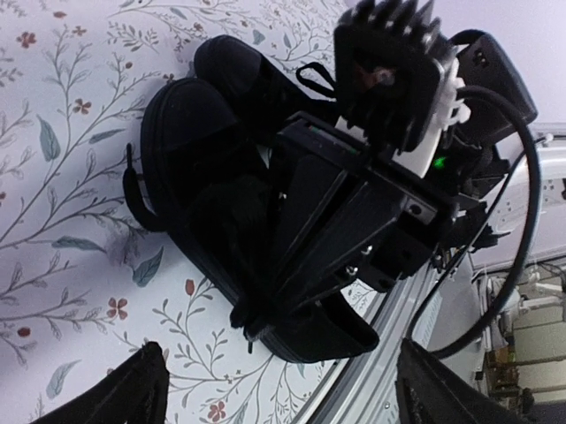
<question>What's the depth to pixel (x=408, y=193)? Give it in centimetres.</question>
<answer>13.3 cm.</answer>
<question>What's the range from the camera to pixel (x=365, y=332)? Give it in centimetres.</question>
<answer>20.7 cm.</answer>
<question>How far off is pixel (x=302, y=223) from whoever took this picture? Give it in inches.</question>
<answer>4.9 in.</answer>
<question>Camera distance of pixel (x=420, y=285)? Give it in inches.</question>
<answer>18.1 in.</answer>
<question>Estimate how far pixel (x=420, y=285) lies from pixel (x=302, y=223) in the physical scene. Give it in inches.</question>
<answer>16.7 in.</answer>
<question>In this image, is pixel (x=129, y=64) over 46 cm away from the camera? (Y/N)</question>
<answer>N.</answer>
